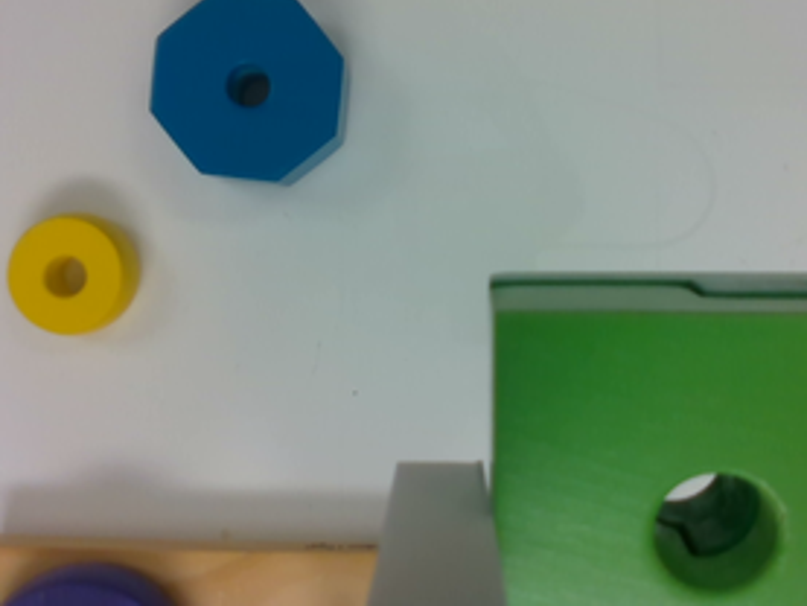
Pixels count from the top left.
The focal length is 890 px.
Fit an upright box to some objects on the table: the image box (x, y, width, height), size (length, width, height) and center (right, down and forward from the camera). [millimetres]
- yellow ring: [9, 216, 131, 119]; [46, 45, 18]; [-127, -11, 364] mm

